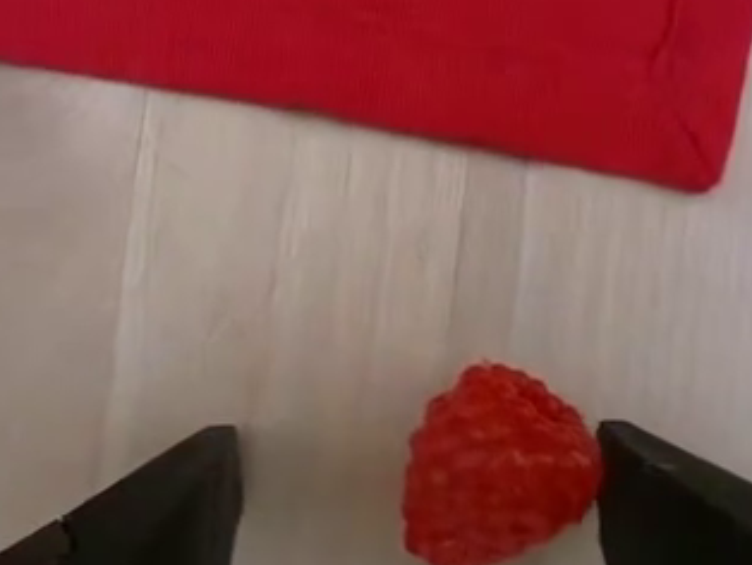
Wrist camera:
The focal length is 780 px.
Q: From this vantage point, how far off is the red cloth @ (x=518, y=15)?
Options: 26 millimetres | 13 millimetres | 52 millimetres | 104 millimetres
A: 104 millimetres
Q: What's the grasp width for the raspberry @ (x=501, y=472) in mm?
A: 20 millimetres
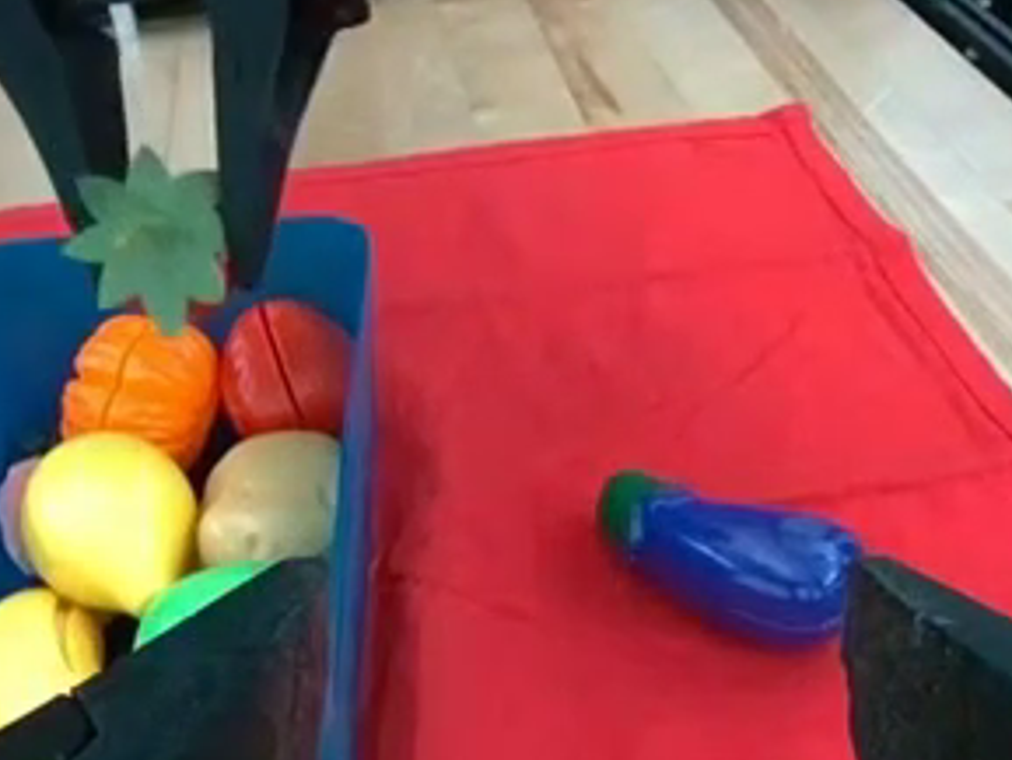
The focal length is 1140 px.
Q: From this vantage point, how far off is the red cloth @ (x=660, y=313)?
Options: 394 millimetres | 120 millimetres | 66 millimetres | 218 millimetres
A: 394 millimetres
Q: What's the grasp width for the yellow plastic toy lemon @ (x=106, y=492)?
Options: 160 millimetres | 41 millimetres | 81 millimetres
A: 41 millimetres
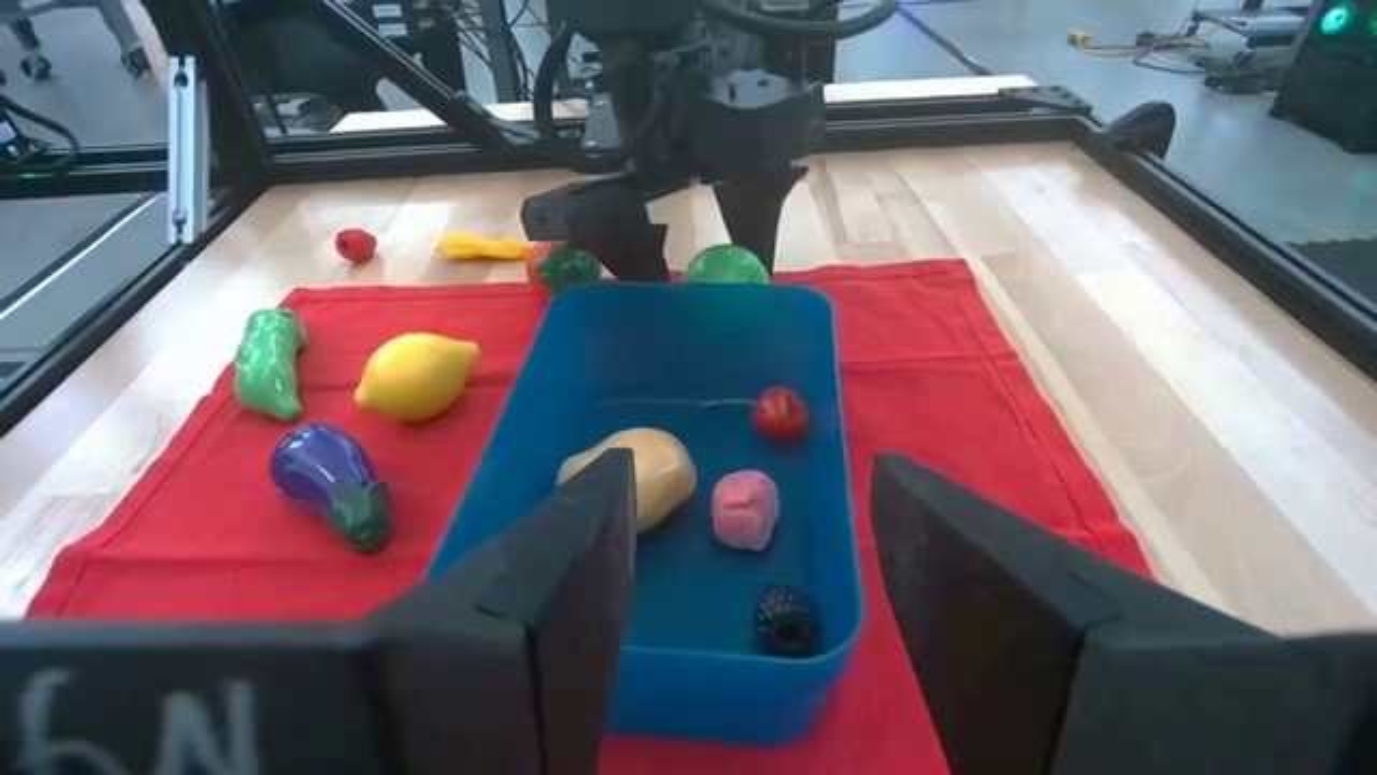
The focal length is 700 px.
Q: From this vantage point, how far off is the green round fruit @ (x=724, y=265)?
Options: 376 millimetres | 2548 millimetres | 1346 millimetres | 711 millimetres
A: 376 millimetres
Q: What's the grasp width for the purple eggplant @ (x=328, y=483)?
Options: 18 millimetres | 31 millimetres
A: 31 millimetres
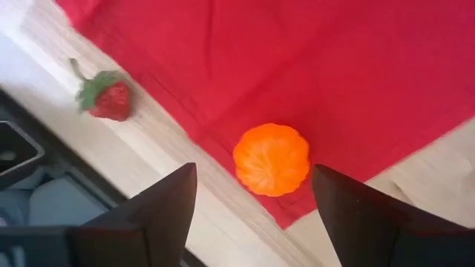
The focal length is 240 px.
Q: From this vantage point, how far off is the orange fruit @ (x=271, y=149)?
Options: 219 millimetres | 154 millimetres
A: 154 millimetres
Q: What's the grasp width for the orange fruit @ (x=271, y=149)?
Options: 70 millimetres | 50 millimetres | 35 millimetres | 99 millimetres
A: 50 millimetres
